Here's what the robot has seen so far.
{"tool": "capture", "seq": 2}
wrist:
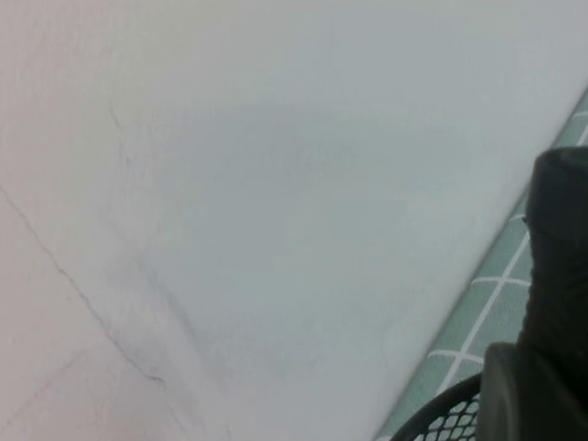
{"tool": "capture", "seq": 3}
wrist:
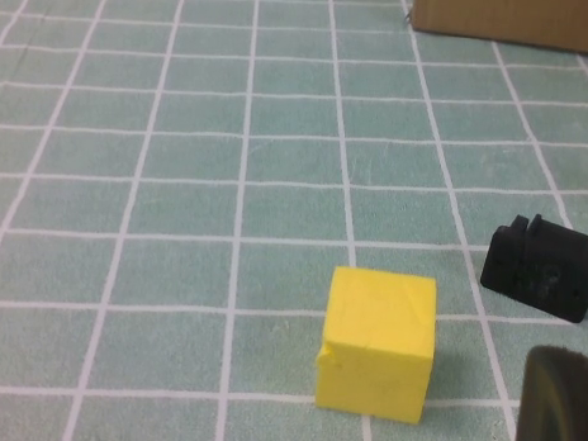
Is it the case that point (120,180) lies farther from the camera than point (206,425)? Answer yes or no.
yes

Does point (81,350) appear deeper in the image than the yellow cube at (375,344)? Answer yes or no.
yes

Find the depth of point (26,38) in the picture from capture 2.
approx. 170 millimeters

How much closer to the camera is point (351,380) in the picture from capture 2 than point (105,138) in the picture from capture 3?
98 millimeters

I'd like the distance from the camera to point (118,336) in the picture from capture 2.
approx. 197 millimeters

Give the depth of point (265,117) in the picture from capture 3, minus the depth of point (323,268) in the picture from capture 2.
139 millimeters

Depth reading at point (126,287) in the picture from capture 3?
approx. 300 millimeters

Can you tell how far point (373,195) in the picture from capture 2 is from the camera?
approx. 282 millimeters

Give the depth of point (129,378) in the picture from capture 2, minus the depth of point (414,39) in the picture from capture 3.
-273 millimeters

